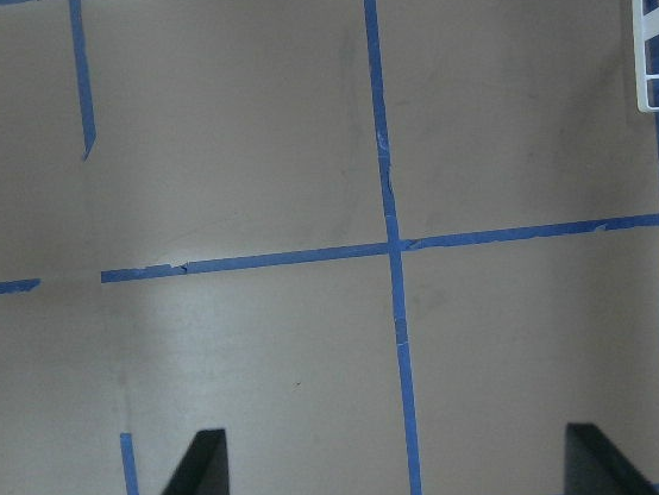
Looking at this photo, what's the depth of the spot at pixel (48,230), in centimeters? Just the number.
47.4
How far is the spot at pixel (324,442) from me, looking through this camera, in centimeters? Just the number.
48.3
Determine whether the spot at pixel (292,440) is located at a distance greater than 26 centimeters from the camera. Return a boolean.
true
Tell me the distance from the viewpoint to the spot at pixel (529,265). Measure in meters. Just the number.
0.468
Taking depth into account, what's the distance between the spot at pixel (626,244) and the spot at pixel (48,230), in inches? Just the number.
19.3
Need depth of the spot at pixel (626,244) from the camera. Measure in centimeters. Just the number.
46.5
